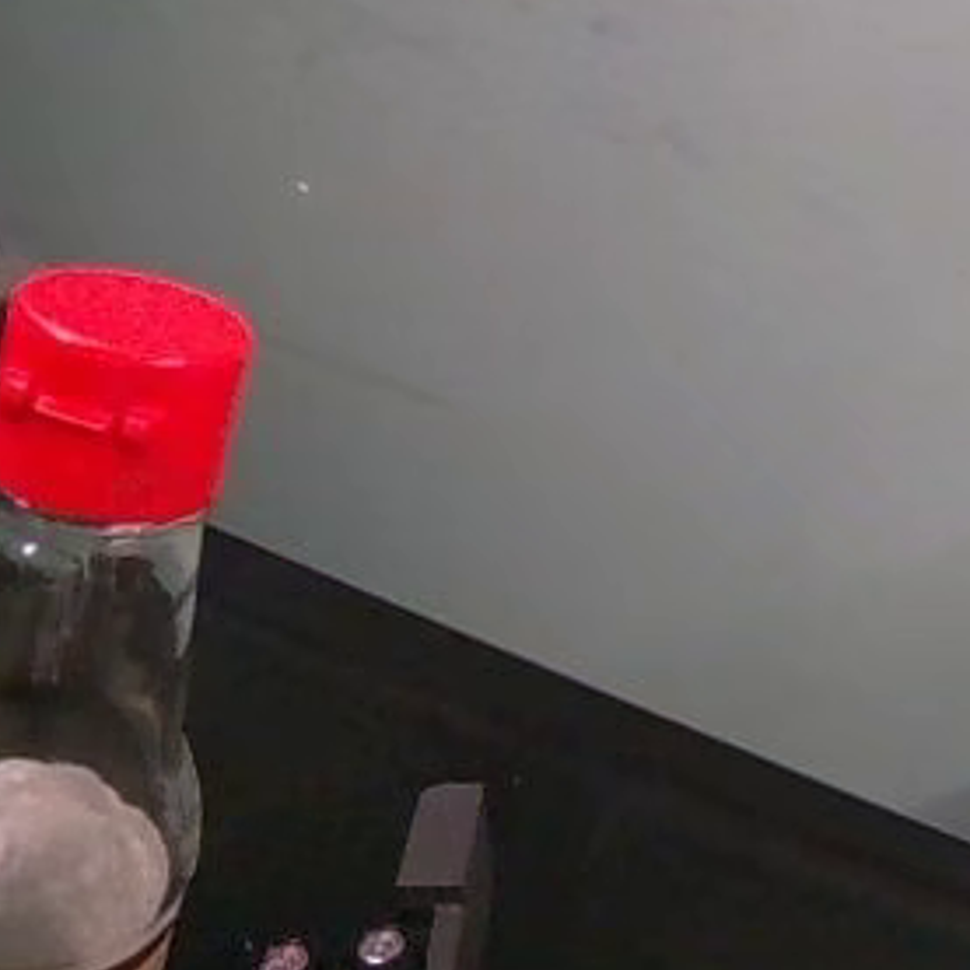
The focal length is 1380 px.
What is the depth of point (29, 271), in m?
0.19
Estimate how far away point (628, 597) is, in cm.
77.2
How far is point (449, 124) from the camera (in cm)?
73.0
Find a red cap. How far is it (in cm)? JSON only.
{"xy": [117, 390], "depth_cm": 15.9}
